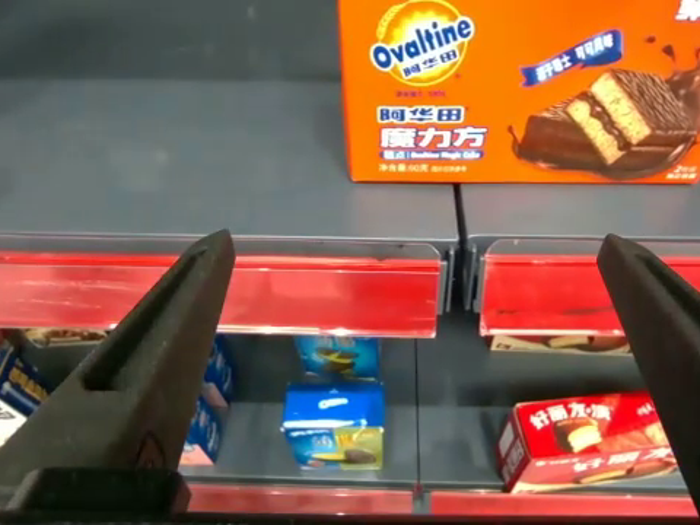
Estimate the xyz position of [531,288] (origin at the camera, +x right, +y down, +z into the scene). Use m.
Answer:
(0.082, 0.012, 0.211)

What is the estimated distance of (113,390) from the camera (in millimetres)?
81

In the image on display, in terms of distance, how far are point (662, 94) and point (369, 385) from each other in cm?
36.1

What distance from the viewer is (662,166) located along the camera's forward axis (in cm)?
21.5

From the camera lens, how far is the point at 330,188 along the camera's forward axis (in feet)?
0.78

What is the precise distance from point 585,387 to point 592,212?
444 mm

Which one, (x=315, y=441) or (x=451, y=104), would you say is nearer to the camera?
(x=451, y=104)

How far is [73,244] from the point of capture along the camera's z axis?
0.761ft

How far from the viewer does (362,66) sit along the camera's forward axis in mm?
190

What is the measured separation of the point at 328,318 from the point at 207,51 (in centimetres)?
22.3

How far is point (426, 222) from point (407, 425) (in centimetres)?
41.9

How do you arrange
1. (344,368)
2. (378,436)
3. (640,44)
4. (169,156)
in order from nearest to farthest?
1. (640,44)
2. (169,156)
3. (378,436)
4. (344,368)

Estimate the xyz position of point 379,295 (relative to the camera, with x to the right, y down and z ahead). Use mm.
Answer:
(14, 15, 216)

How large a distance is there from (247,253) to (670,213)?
198mm

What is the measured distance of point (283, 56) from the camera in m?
0.33

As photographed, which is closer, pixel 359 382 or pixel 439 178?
pixel 439 178

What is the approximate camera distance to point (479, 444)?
55.3 cm

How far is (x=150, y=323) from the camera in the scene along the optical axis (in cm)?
9.3

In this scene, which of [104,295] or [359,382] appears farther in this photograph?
[359,382]

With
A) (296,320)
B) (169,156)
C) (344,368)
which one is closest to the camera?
(296,320)

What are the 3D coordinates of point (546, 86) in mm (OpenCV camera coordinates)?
(81, -73, 191)

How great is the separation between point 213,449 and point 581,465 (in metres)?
0.40

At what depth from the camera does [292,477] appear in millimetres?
550
